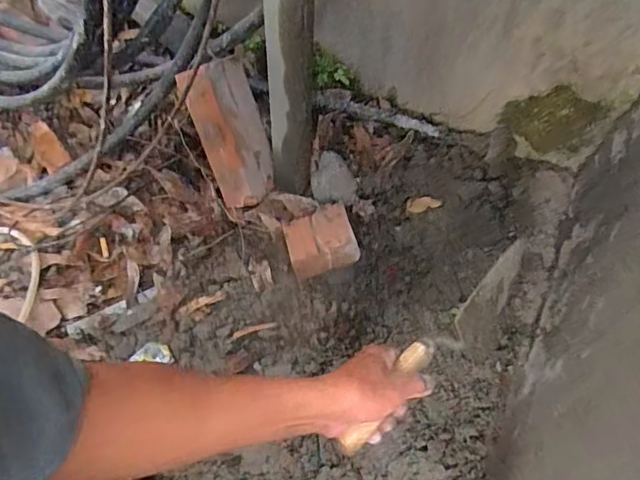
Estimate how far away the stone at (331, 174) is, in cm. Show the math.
Endpoints: (331, 150), (331, 202)
Physical size ≈ 7.8 cm
Size in the image = 202 - 150 = 52 px
Focal length ≈ 520 px
Distance = focal length × physical size / size in the image = 520 × 7.8 / 52 = 78.0 cm
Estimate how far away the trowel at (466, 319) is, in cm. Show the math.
Endpoints: (340, 448), (519, 269)
Physical size ≈ 26.5 cm
Size in the image = √((519 - 340)² + (448 - 269)²) = 253 px
Distance = focal length × physical size / size in the image = 520 × 26.5 / 253 = 54.5 cm
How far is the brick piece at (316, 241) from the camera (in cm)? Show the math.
Endpoints: (287, 251), (352, 229)
Physical size ≈ 9.8 cm
Size in the image = √((352 - 287)² + (251 - 229)²) = 69 px
Distance = focal length × physical size / size in the image = 520 × 9.8 / 69 = 73.9 cm
